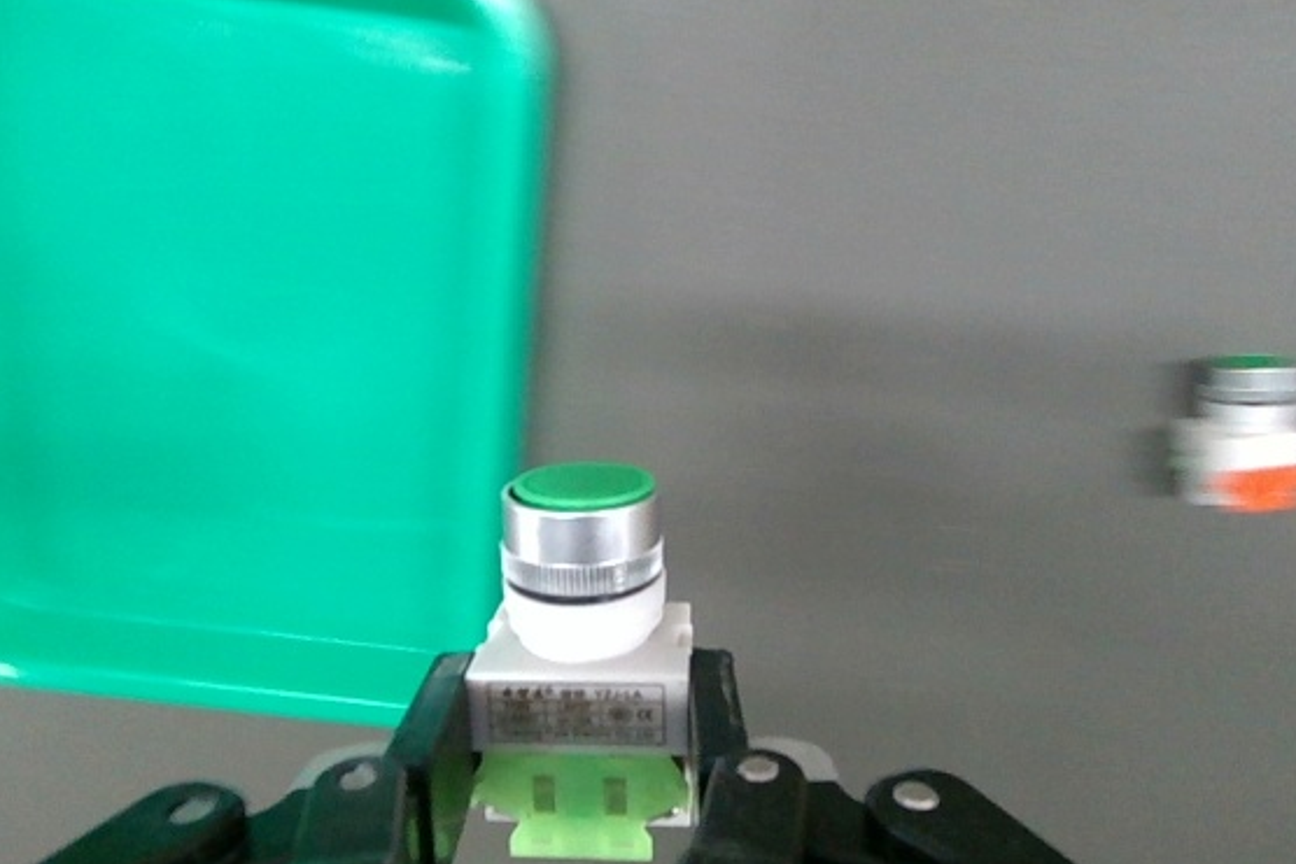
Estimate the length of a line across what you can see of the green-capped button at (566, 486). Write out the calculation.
Real size ≈ 2.4 cm
Edge pixels: (511, 486), (653, 486)
Size in pixels = 653 - 511 = 142 px
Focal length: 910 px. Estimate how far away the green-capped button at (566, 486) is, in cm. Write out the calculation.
Distance from the camera = focal length · real size / size in pixels = 910 · 2.4 / 142 = 15.4 cm
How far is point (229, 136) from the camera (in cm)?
35.7
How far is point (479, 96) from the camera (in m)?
0.35
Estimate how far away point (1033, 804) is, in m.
0.46
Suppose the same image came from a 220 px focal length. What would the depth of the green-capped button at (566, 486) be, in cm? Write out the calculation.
Distance from the camera = focal length · real size / size in pixels = 220 · 2.4 / 142 = 3.7 cm
